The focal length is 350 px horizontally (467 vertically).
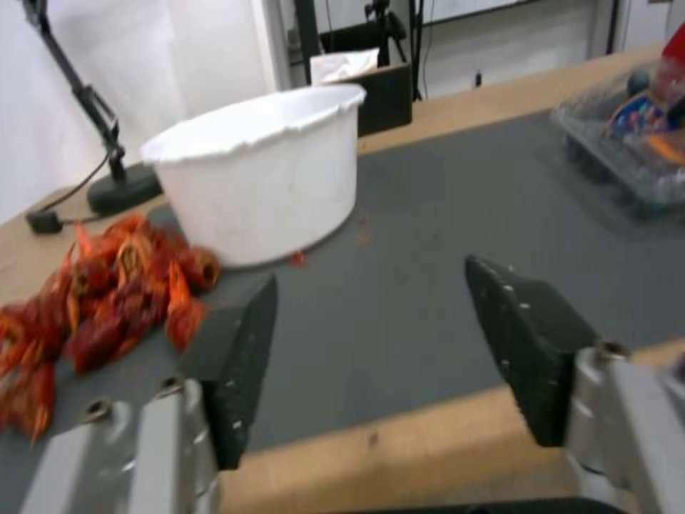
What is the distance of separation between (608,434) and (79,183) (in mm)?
956

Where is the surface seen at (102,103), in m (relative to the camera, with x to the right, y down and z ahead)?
(-0.419, -0.209, 0.608)

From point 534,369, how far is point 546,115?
0.541m

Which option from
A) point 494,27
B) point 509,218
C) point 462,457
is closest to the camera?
point 462,457

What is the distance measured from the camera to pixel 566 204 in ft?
1.037

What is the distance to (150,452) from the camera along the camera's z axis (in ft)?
0.241

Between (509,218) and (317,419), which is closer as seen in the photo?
(317,419)

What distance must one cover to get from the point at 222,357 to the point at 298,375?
0.123 metres

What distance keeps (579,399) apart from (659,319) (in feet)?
0.525

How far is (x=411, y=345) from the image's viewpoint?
0.710 feet

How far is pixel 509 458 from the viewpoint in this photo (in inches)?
6.41

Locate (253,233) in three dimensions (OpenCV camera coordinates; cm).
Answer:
(-7.7, -1.9, 30.6)

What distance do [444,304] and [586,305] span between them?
84 mm

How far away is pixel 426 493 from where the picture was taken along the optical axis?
164mm

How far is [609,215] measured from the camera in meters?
0.290

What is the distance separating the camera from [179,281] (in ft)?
0.949

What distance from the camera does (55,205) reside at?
657mm

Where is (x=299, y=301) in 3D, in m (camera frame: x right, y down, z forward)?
(-0.033, 0.023, 0.273)

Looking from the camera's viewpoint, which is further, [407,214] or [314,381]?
[407,214]

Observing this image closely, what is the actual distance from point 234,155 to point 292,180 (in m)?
0.049

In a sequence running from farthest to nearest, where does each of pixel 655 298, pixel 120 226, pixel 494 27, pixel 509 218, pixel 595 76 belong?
pixel 494 27
pixel 595 76
pixel 120 226
pixel 509 218
pixel 655 298

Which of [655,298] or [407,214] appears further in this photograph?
[407,214]

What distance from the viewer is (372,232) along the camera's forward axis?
0.340 metres
